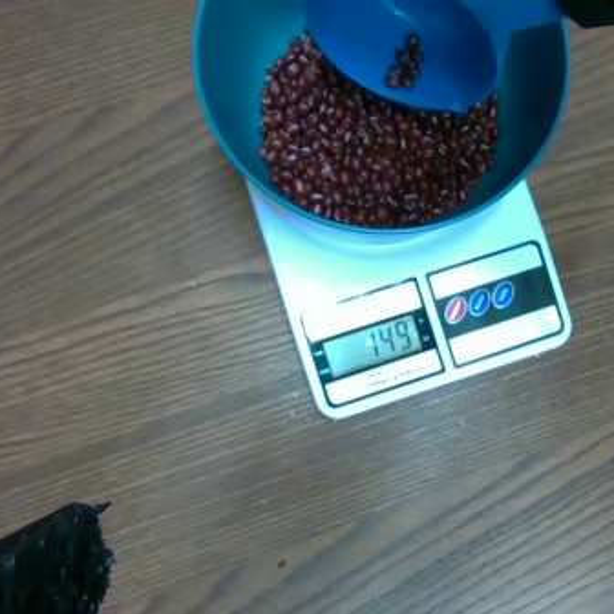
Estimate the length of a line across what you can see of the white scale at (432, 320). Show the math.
Physical size ≈ 15.2 cm
Edges: (285, 305), (541, 227)
Size in pixels = sqrt((541 - 285)^2 + (305 - 227)^2) = 268 px
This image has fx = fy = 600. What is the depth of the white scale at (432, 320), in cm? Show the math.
Depth = focal length * physical size / size in pixels = 600 * 15.2 / 268 = 34.0 cm
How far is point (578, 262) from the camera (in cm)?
36.4
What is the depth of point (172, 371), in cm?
34.2
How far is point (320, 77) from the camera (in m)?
0.31
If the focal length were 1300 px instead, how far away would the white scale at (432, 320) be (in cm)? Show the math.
Depth = focal length * physical size / size in pixels = 1300 * 15.2 / 268 = 73.7 cm
